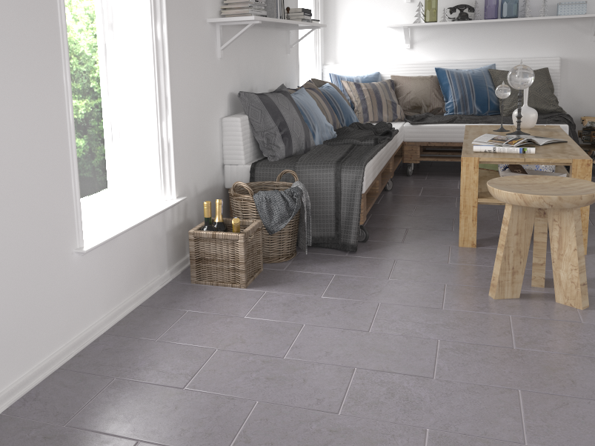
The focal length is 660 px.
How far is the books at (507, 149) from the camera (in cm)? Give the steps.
Opposite edges: (472, 148), (535, 150)
Real size ≈ 34.2 cm
Size in the image = √((535 - 472)² + (150 - 148)²) = 63 px
Depth = focal length · real size / size in the image = 660 · 34.2 / 63 = 358.3 cm
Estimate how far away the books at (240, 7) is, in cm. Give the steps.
Opposite edges: (221, 6), (265, 7)
Real size ≈ 25.3 cm
Size in the image = √((265 - 221)² + (7 - 6)²) = 44 px
Depth = focal length · real size / size in the image = 660 · 25.3 / 44 = 379.5 cm
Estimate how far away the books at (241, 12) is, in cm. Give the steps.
Opposite edges: (220, 12), (266, 12)
Real size ≈ 26.8 cm
Size in the image = 266 - 220 = 46 px
Depth = focal length · real size / size in the image = 660 · 26.8 / 46 = 384.5 cm
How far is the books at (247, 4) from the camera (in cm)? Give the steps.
Opposite edges: (223, 4), (265, 4)
Real size ≈ 24.4 cm
Size in the image = 265 - 223 = 42 px
Depth = focal length · real size / size in the image = 660 · 24.4 / 42 = 383.4 cm
